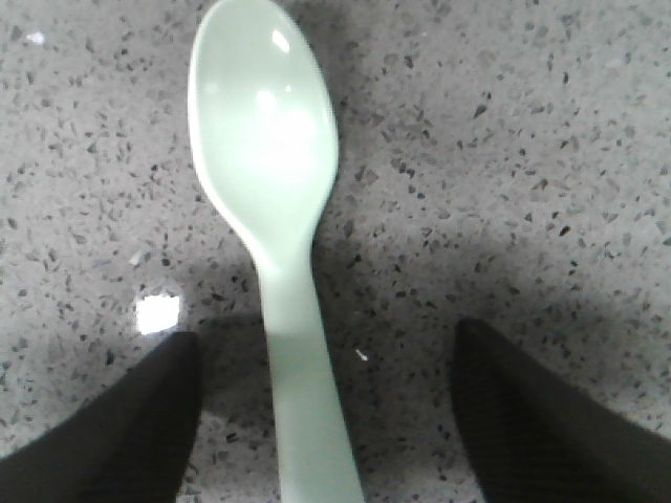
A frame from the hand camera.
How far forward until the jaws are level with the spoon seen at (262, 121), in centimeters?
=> 1.8 cm along the approach axis.
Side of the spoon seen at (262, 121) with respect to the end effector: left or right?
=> The spoon seen at (262, 121)? left.
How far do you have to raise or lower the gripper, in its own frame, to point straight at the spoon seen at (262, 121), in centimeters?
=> Go 5.2 cm up.
